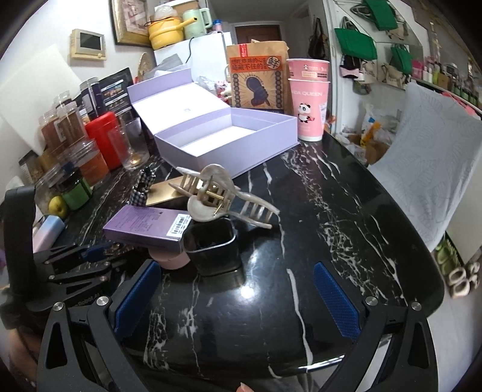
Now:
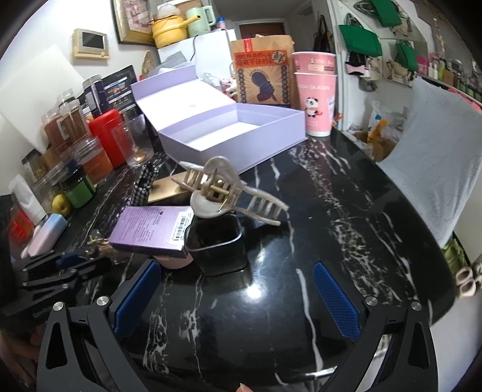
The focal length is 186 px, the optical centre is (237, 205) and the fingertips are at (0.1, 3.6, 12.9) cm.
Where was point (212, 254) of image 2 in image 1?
[208, 256]
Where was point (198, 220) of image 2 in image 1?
[195, 223]
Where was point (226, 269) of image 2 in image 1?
[221, 270]
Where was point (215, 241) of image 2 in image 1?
[210, 244]
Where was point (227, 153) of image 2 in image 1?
[222, 157]
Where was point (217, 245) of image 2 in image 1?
[212, 247]
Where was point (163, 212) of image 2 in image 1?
[162, 212]
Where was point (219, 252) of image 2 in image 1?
[214, 254]
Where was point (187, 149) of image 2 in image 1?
[183, 154]
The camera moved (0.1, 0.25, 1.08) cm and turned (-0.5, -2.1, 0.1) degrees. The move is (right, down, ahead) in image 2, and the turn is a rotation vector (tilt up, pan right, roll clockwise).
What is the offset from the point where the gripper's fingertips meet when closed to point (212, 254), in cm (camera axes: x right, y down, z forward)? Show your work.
Match in image 1: (208, 256)
Lens distortion: small
With the camera's turn undone = (208, 256) rotated by (0.5, 2.1, -0.1) degrees = (215, 254)
Shift in x = 215 − 212 = 3 px, too small to triangulate
Estimated depth ≈ 13.4 cm
Right of the camera = (x − centre x) × depth / focal length = (212 − 237) × 13.4 / 186 = -1.8 cm
Down from the camera = (y − centre y) × depth / focal length = (254 − 205) × 13.4 / 186 = 3.5 cm
From the fingertips = (right, down, depth) − fingertips = (-1.8, 3.5, 13.4) − (0.1, 3.6, 12.9) = (-1.9, -0.1, 0.5) cm
Between the fingers? yes
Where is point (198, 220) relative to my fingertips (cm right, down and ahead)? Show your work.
Match in image 1: (195, 223)
Lens distortion: small
With the camera's turn undone = (195, 223) rotated by (0.5, 2.1, -0.1) degrees = (202, 221)
Shift in x = 202 − 198 = 4 px, too small to triangulate
Estimated depth ≈ 15.4 cm
Right of the camera = (x − centre x) × depth / focal length = (198 − 237) × 15.4 / 186 = -3.2 cm
Down from the camera = (y − centre y) × depth / focal length = (220 − 205) × 15.4 / 186 = 1.2 cm
From the fingertips = (right, down, depth) − fingertips = (-3.2, 1.2, 15.4) − (0.1, 3.6, 12.9) = (-3.3, -2.4, 2.5) cm
Between the fingers? no
